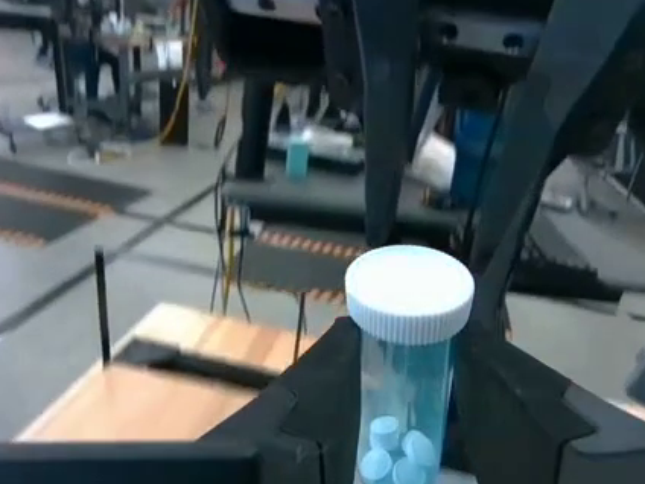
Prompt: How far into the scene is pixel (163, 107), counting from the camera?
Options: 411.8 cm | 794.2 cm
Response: 411.8 cm

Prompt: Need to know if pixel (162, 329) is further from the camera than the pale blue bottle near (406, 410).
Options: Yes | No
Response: Yes

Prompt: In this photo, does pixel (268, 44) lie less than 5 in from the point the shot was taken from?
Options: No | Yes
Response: No

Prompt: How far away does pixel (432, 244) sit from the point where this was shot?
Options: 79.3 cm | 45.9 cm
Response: 79.3 cm

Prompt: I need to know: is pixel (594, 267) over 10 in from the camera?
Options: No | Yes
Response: Yes

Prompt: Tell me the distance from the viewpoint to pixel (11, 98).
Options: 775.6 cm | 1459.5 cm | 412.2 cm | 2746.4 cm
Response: 412.2 cm

